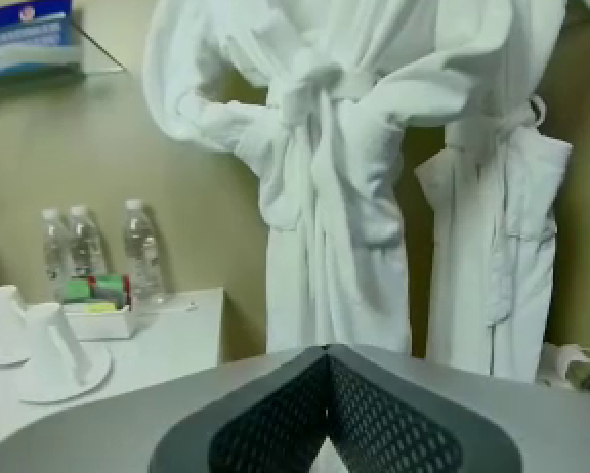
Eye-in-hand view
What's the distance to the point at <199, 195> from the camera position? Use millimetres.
Roughly 646 mm.

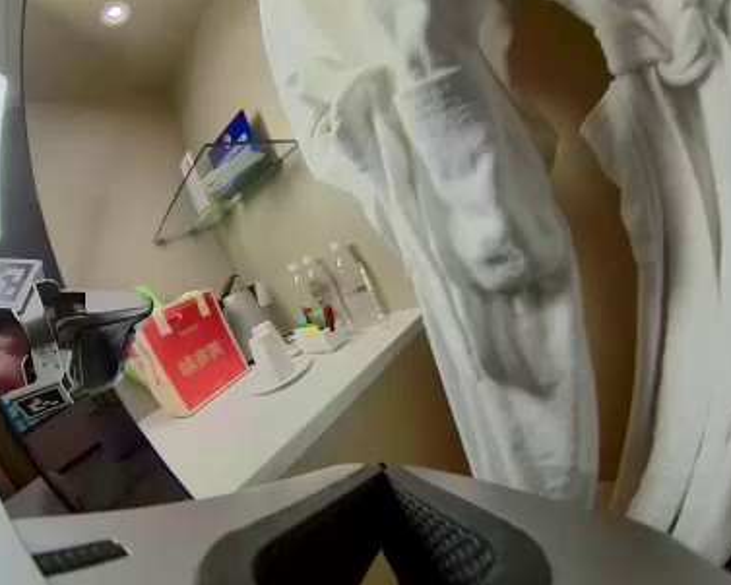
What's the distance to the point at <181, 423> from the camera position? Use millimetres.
Roughly 582 mm.

